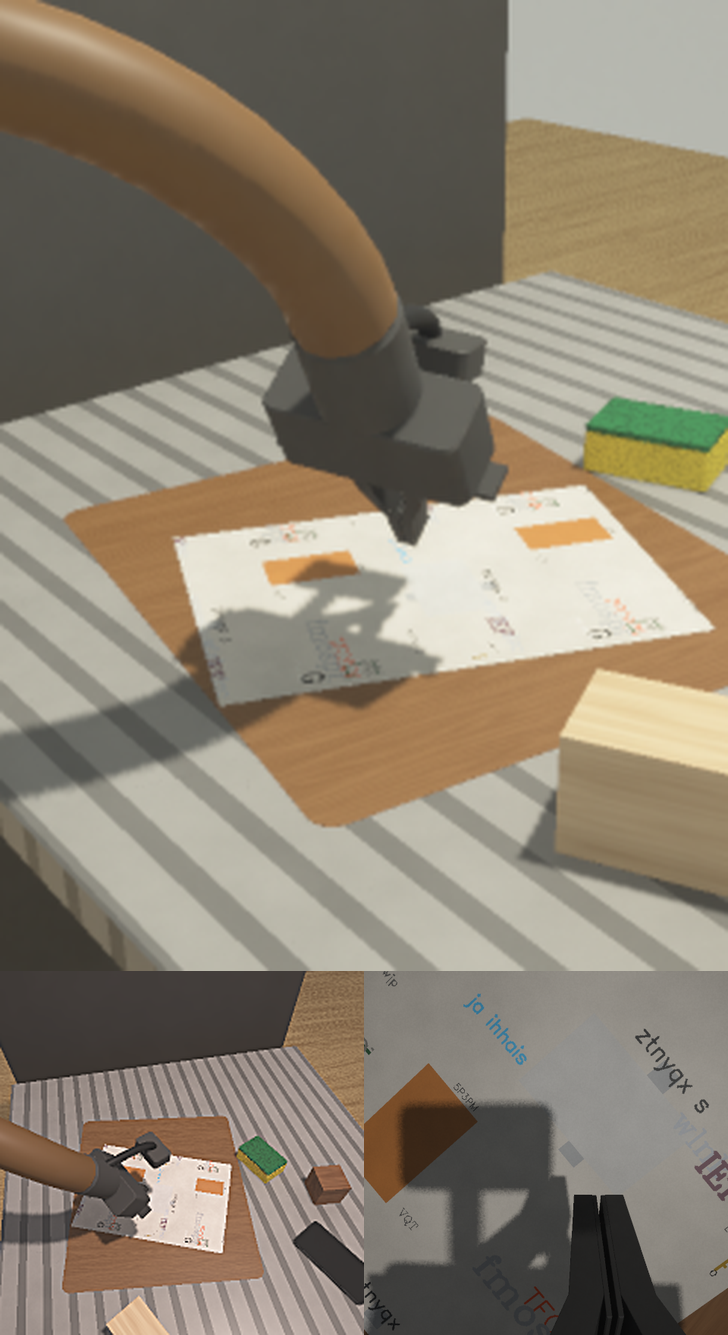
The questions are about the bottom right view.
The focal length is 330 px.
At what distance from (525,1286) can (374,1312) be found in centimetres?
7.6

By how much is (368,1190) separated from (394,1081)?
5.3 cm

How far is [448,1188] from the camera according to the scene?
0.153 m

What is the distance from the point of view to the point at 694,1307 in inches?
5.66

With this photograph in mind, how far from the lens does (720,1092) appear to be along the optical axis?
0.135m

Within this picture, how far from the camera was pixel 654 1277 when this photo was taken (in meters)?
0.145

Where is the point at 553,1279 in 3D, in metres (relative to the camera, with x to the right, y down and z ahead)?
(0.003, 0.058, 0.150)

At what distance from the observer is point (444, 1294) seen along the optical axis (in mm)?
157

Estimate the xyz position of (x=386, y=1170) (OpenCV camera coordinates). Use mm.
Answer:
(-74, 8, 156)

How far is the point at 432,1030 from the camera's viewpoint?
148 mm

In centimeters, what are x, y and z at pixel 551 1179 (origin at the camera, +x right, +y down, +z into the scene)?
(0.3, 1.2, 14.7)

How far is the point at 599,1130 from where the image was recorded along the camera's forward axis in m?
0.143

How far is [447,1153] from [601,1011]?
0.092 meters

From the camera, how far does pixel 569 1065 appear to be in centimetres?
14.2

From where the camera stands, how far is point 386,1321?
16.2cm
